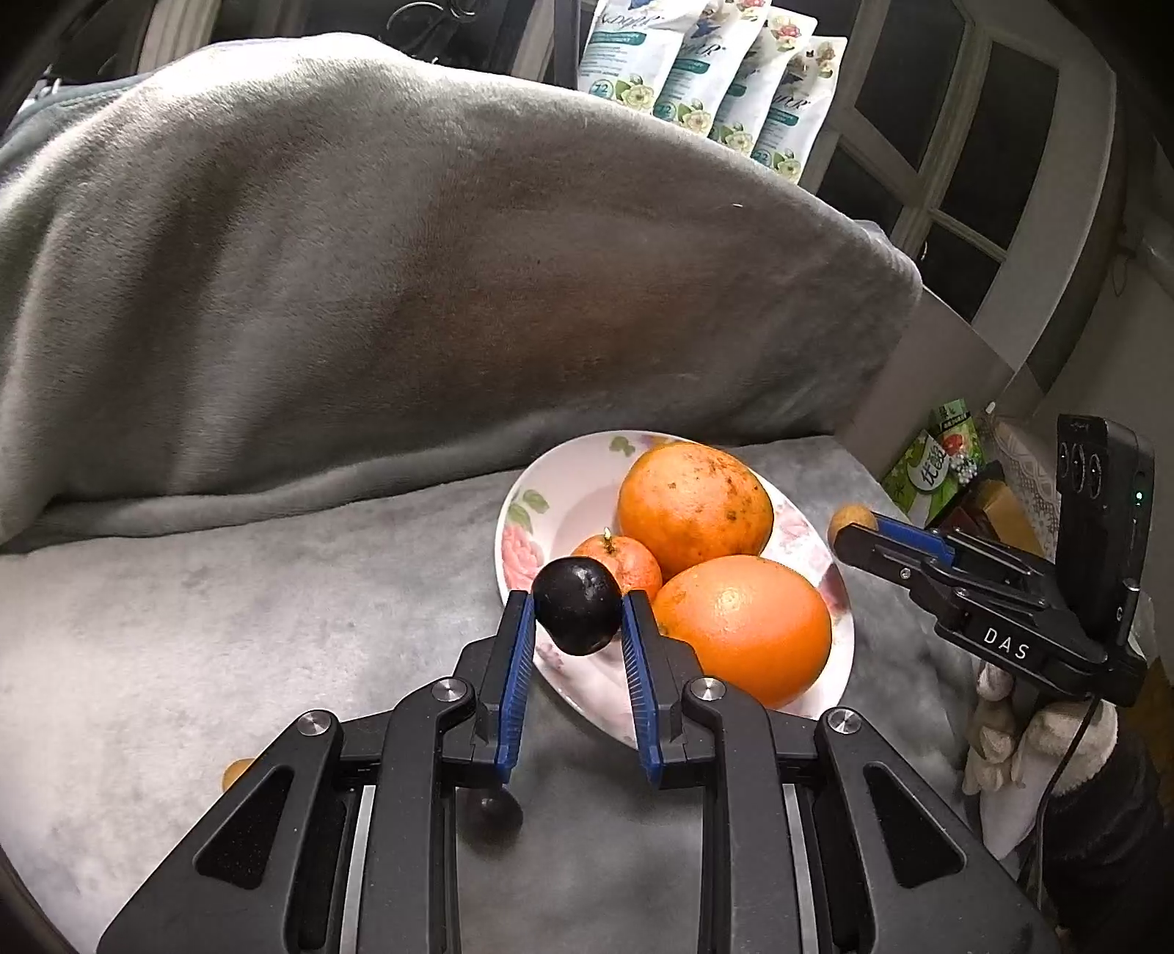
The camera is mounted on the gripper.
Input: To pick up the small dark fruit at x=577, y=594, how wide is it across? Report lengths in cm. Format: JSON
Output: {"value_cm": 2.3}
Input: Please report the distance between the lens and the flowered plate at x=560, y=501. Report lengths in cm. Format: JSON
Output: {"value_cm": 21.1}
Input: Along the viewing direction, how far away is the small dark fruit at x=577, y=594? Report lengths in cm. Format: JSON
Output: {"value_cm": 11.3}
